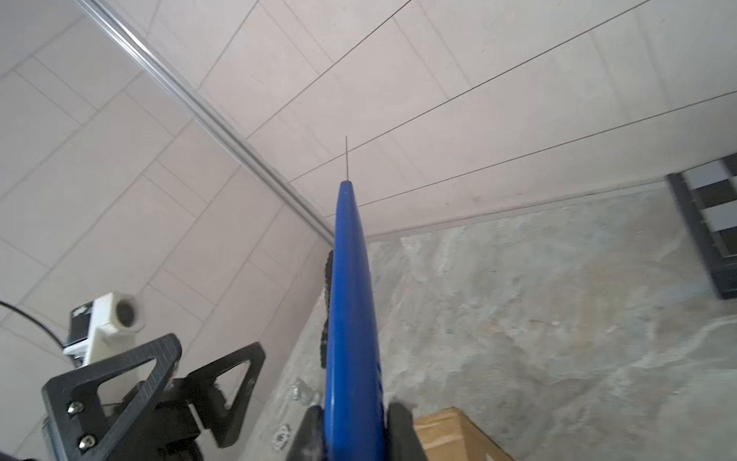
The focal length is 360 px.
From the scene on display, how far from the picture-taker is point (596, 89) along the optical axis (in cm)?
42.5

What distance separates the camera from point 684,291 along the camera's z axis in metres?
0.36

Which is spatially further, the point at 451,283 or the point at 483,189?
the point at 483,189

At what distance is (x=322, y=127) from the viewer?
66.1 centimetres

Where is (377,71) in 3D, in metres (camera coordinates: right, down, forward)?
(0.011, -0.216, 0.521)

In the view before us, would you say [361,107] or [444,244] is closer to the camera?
[361,107]

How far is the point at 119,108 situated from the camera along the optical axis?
663 millimetres

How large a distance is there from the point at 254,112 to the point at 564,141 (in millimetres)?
549

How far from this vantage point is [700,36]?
0.35 metres

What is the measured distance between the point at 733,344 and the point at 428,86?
39.8 cm

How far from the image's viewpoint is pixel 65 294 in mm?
584

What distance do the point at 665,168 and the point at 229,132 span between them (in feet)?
2.45

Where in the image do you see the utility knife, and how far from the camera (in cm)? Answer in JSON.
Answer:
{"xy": [352, 318], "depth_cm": 9.5}

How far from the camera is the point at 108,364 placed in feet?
0.70

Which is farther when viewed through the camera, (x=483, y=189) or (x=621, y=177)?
(x=483, y=189)

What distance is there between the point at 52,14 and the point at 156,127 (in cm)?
24.0

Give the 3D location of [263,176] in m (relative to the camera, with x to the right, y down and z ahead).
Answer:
(-0.245, -0.114, 0.817)

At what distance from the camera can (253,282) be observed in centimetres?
79.4
